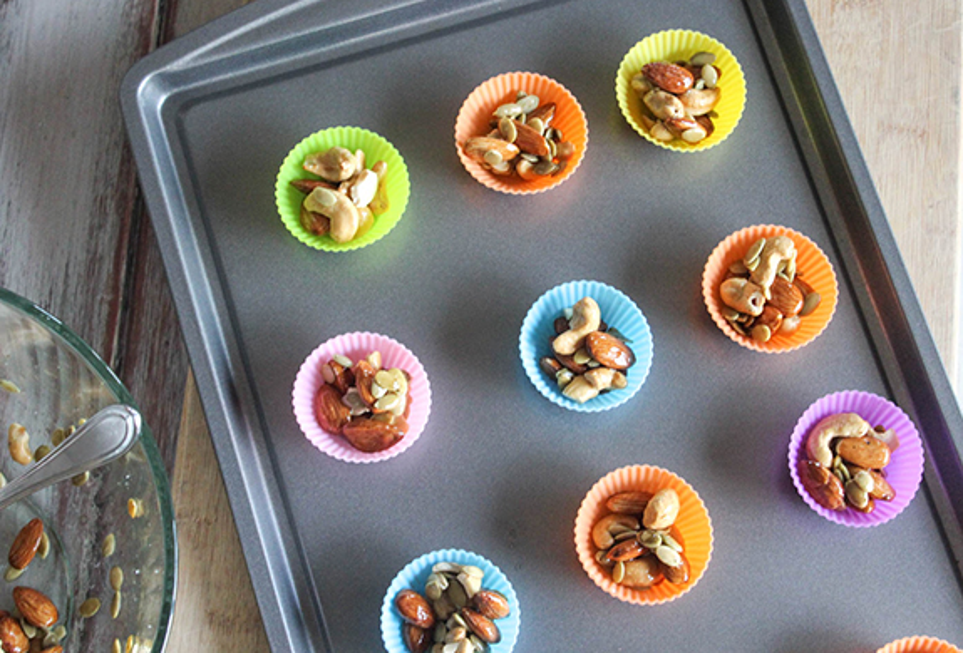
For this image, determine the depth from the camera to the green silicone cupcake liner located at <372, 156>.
That's 53.9 centimeters.

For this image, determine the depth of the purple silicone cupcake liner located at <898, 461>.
That's 51.5 centimeters.

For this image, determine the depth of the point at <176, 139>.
That's 54.1 centimeters.

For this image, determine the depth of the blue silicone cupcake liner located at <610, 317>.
That's 52.9 centimeters.

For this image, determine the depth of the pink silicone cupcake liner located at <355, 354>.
That's 52.4 centimeters.

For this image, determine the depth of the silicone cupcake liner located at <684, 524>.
That's 51.3 centimeters.

